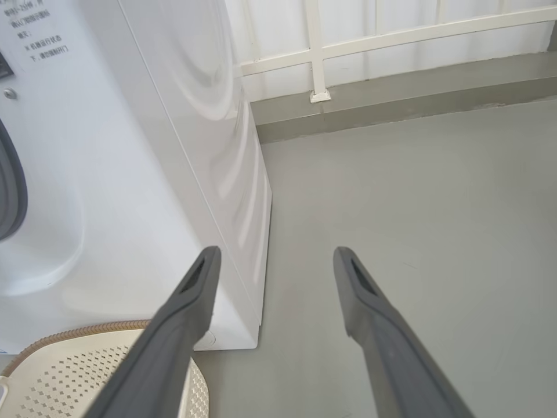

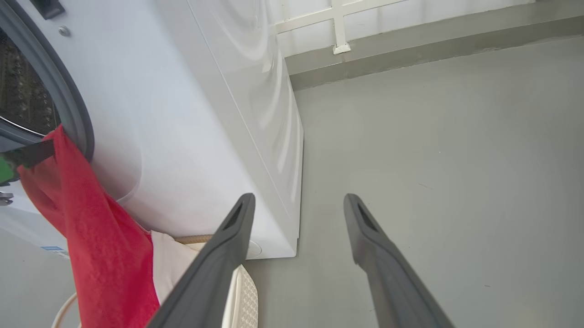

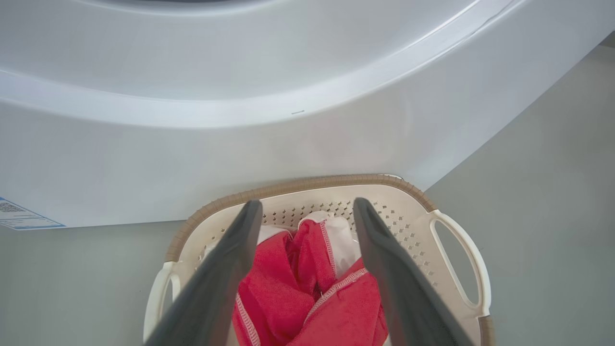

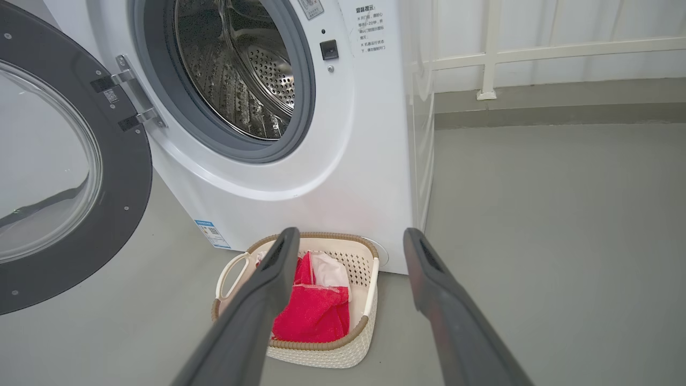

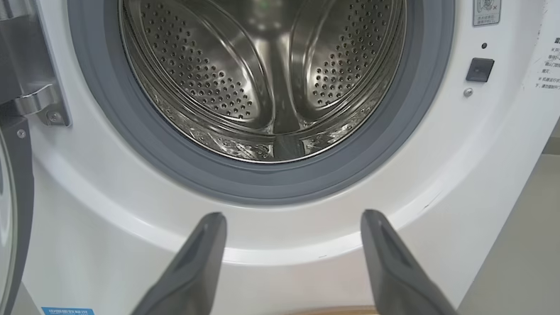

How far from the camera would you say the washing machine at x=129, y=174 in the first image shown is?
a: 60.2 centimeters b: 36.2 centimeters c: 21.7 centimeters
c
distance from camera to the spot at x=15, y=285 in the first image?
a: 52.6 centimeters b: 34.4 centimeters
b
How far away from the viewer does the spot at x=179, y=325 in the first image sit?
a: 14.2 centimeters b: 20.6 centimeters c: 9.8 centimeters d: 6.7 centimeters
d
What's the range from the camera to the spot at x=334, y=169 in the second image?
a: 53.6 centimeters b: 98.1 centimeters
a
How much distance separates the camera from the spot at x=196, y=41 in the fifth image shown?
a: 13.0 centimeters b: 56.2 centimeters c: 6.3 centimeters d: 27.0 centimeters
b
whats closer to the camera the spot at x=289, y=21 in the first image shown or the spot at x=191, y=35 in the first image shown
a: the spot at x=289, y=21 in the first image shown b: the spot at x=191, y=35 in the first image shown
b
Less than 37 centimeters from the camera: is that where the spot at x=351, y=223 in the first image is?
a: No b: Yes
a
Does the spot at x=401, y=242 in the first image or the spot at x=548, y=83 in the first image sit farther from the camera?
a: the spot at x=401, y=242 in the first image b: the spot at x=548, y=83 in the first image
b
